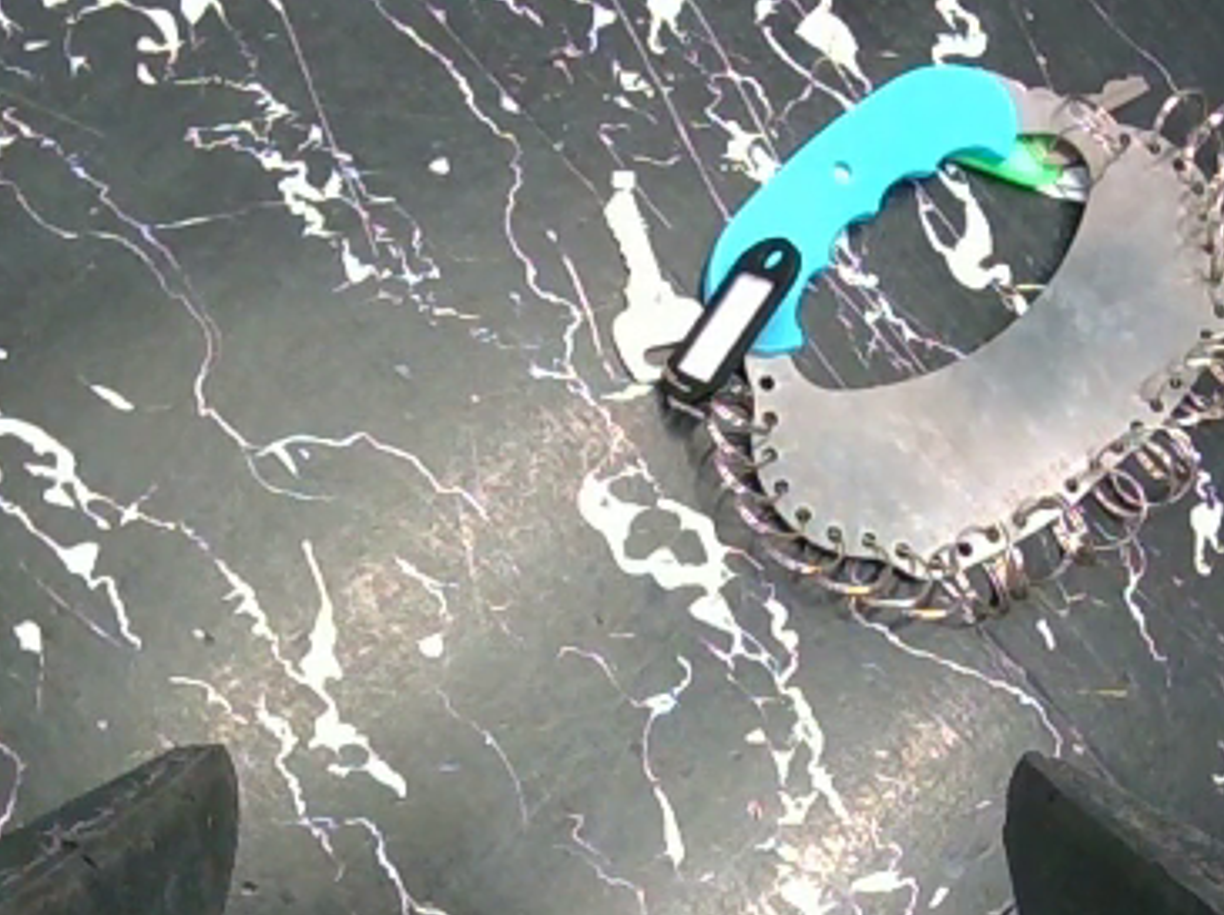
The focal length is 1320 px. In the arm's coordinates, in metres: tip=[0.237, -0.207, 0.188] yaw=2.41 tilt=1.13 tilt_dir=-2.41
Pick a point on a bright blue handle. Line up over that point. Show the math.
Bright blue handle: at (933, 112)
Going straight down, the gripper lands at: (460, 871)
Gap right in the image ≈ 0.121 m
Gap up in the image ≈ 0.209 m
Image right, in the arm's axes = (cos(yaw), sin(yaw)) = (cos(2.41), sin(2.41)) = (-0.744, 0.668)
Image up, in the arm's axes = (-sin(yaw), cos(yaw)) = (-0.668, -0.744)
Move = gap right × image right + gap up × image up = 0.121 × (-0.744, 0.668) + 0.209 × (-0.668, -0.744) = (-0.230, -0.075) m
Target = tip + move = (0.237, -0.207) + (-0.230, -0.075) = (0.007, -0.282) m
Distance to move = √((-0.230)² + (-0.075)²) = 0.242 m
Lined up before the move (within 0.02 m)? 0.242 ≥ 0.02, so no
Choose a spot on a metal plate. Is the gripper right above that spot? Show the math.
Metal plate: at (886, 470)
Going straight down, the gripper lands at: (460, 871)
Gap right in the image ≈ 0.107 m
Gap up in the image ≈ 0.105 m
Image right, in the arm's axes = (cos(yaw), sin(yaw)) = (cos(2.41), sin(2.41)) = (-0.744, 0.668)
Image up, in the arm's axes = (-sin(yaw), cos(yaw)) = (-0.668, -0.744)
Move = gap right × image right + gap up × image up = 0.107 × (-0.744, 0.668) + 0.105 × (-0.668, -0.744) = (-0.150, -0.007) m
Target = tip + move = (0.237, -0.207) + (-0.150, -0.007) = (0.087, -0.214) m
Distance to move = √((-0.150)² + (-0.007)²) = 0.150 m
Lined up (within 0.02 m)? 0.150 ≥ 0.02, so no
